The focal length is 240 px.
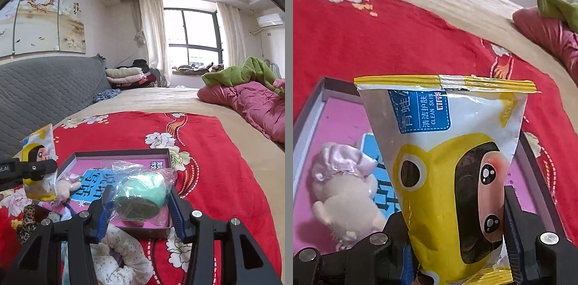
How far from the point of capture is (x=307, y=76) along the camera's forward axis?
0.295 m

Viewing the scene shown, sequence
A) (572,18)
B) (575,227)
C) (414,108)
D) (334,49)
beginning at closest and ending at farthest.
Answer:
(414,108), (575,227), (334,49), (572,18)

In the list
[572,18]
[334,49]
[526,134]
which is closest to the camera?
[334,49]

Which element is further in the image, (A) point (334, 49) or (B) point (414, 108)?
(A) point (334, 49)

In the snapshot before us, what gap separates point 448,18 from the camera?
64.3 centimetres

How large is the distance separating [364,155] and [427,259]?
15.7 centimetres

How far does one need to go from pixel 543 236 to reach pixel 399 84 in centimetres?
7.2

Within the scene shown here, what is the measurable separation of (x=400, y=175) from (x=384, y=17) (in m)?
0.481

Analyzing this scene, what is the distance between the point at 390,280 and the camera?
0.068 m

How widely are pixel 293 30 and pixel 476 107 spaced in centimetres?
39.4

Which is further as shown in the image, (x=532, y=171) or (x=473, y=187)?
(x=532, y=171)

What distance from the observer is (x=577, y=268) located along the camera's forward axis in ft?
0.189

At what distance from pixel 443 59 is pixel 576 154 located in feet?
1.098

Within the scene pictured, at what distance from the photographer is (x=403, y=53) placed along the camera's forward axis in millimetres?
417

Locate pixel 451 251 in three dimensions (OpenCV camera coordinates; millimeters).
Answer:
(5, 41, 86)

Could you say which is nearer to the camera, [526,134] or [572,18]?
[526,134]

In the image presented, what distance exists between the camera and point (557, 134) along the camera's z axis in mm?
459

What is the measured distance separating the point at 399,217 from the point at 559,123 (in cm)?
50.7

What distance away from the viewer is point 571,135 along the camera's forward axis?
1.609 feet

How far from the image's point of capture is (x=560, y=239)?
7.3 cm

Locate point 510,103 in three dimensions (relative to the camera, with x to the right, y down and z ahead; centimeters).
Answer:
(2.9, -1.5, 9.1)

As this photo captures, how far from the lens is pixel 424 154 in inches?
3.08

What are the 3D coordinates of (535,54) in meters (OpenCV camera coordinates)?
(0.366, -0.326, 0.806)
